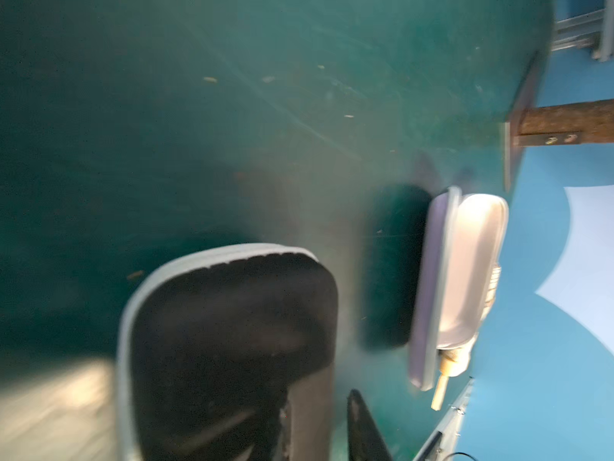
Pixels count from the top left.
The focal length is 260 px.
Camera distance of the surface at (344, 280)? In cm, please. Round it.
17cm.

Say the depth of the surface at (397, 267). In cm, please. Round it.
22cm.

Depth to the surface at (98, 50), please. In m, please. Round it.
0.08m.

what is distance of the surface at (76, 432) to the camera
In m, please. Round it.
0.09m.

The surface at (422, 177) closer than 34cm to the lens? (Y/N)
Y.

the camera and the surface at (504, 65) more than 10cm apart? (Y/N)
Y.

